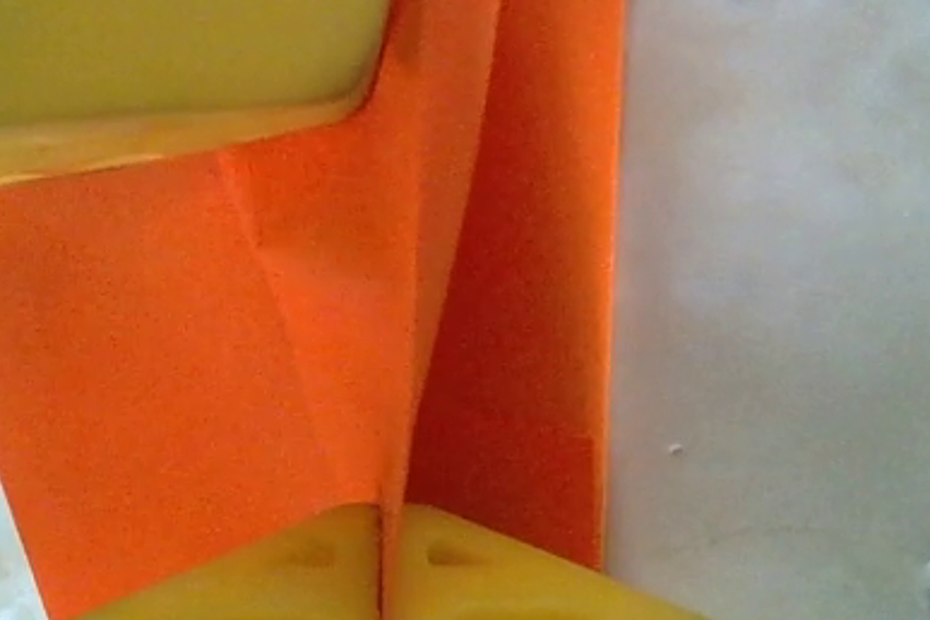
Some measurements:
1. Tell me how to nudge the arm so it's aiming right at the orange paper at pixel [200, 342]. I need it in inches. No need to be exact. Write numbers in words.
one inch to the left, zero inches up
2. how far is the orange paper at pixel [200, 342] in front of gripper along the direction its pointing
I need it in inches. No need to be exact. Write numbers in words.
one inch
